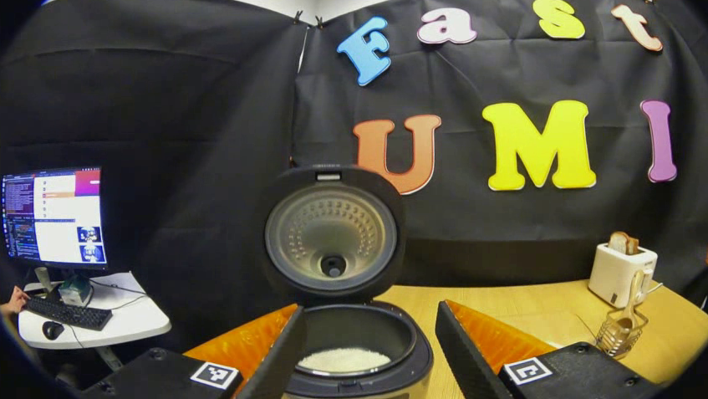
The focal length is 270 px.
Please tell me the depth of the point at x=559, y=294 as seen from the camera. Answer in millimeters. Roughly 527 mm from the viewpoint.
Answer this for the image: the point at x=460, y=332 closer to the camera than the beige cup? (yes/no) There isn't a beige cup in this view.
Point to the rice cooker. x=359, y=386
